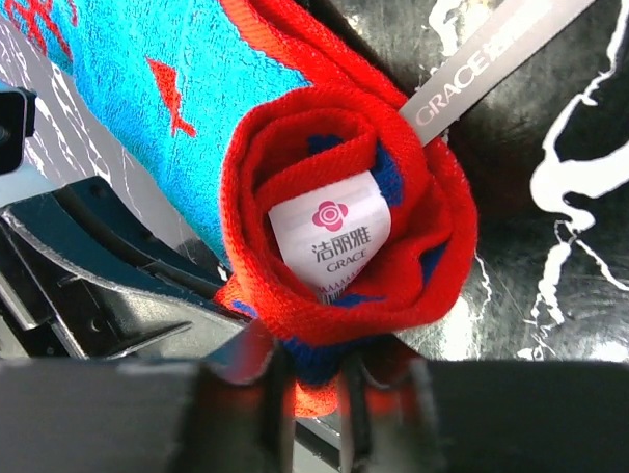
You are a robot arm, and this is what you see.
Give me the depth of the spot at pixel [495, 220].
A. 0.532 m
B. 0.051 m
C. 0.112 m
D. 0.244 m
C. 0.112 m
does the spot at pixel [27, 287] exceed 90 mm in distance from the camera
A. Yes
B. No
A. Yes
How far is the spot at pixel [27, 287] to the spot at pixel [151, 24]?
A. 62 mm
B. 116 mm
B. 116 mm
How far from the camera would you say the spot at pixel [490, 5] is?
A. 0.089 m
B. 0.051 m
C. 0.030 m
A. 0.089 m
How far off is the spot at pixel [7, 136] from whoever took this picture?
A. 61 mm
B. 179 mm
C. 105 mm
B. 179 mm
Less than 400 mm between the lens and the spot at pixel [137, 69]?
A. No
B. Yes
B. Yes
